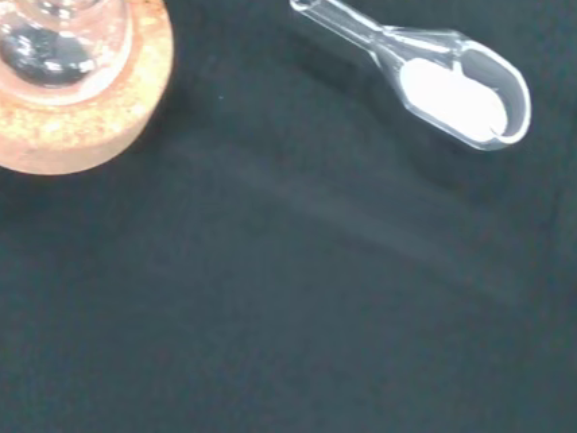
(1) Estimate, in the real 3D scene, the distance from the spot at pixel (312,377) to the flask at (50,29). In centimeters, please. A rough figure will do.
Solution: Best guess: 15 cm.
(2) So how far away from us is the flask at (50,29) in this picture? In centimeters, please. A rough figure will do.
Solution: Its depth is about 25 cm.
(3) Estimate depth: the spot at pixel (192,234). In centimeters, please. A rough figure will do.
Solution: Roughly 29 cm.
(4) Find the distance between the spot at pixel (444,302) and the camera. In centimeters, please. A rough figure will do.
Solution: 32 cm.
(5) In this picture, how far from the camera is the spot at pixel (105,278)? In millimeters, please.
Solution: Around 278 mm.
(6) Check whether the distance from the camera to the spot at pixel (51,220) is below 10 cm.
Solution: no
